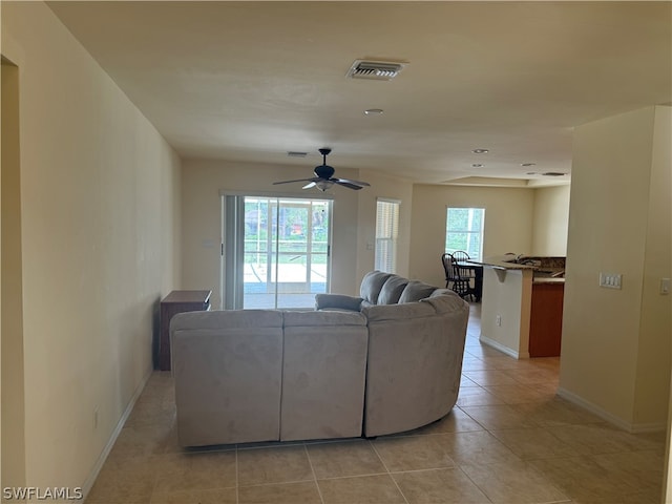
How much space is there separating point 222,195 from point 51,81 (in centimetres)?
487

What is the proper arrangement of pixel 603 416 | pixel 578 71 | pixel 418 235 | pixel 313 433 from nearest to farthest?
1. pixel 578 71
2. pixel 313 433
3. pixel 603 416
4. pixel 418 235

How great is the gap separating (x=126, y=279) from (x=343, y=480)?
2.05 metres

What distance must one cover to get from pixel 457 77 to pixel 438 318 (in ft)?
5.33

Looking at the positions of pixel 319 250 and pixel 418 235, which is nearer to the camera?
pixel 319 250

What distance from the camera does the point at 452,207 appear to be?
969cm

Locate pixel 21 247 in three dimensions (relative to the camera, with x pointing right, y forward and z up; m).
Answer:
(-1.18, 1.69, 0.02)

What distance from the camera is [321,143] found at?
4.98 metres

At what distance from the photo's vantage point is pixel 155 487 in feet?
8.24

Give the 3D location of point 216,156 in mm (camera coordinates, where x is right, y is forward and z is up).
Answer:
(-1688, 6355, 1346)

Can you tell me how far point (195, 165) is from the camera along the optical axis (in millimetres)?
6707

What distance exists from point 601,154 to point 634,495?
98.1 inches

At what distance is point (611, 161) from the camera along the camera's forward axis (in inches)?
141

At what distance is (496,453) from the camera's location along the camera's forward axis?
302 centimetres

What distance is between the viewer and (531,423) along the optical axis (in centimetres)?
349

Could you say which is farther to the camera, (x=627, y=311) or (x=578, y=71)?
(x=627, y=311)

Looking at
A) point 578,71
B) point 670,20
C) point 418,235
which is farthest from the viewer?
point 418,235

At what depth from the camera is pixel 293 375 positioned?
2.91 metres

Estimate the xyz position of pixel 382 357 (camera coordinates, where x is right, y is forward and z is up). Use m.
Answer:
(0.32, 3.05, -0.72)

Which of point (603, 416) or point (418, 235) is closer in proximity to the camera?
point (603, 416)

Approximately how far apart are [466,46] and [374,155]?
3618 millimetres

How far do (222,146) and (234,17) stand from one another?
11.7ft

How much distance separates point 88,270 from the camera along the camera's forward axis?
244 centimetres
